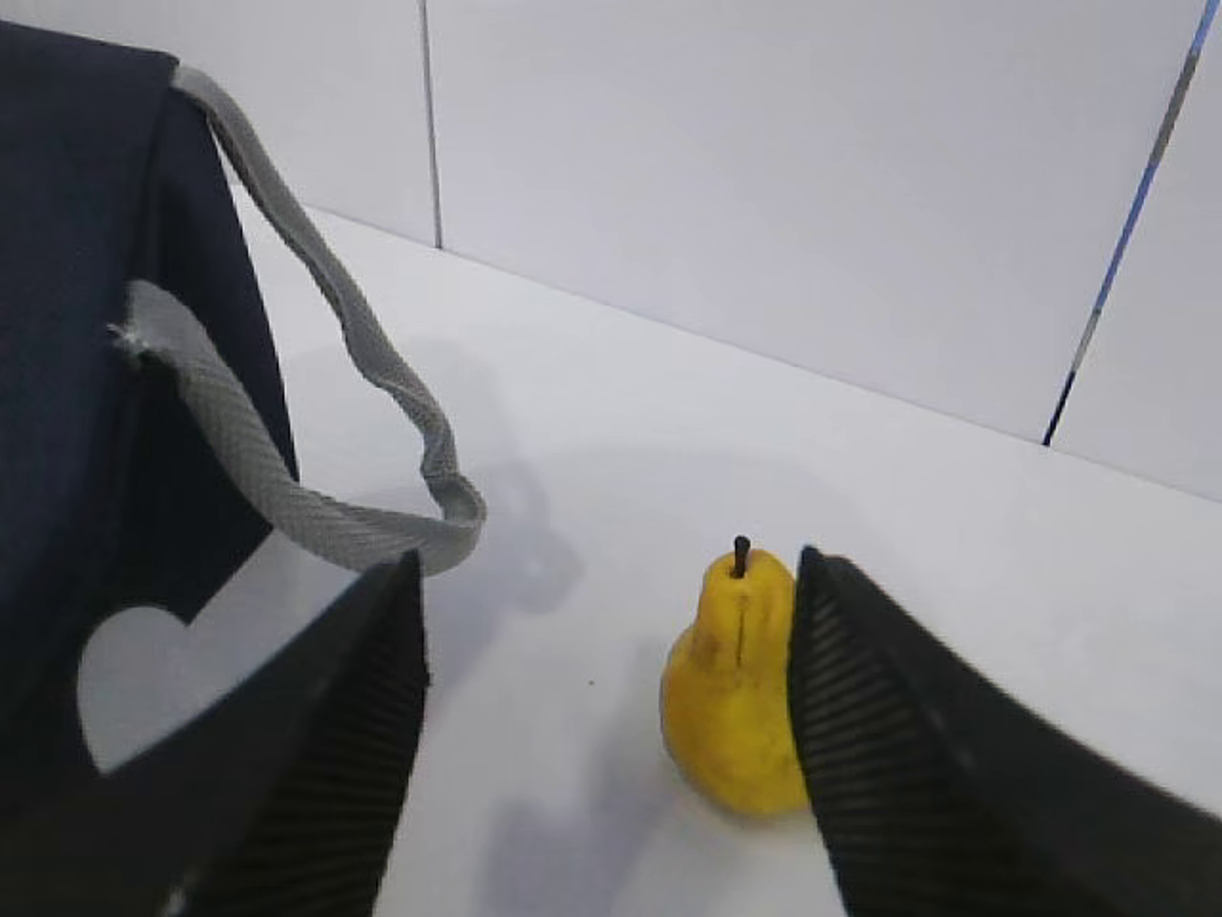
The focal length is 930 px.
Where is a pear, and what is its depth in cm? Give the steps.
Location: (736, 677)
Edges: (721, 558), (739, 815)
Size in pixels = √((739 − 721)² + (815 − 558)²) = 258 px
Real size ≈ 8.1 cm
Distance = focal length × real size ÷ size in pixels = 930 × 8.1 ÷ 258 = 29.2 cm
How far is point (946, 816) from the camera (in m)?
0.073
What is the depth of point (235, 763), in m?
0.074
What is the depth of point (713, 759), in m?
0.284
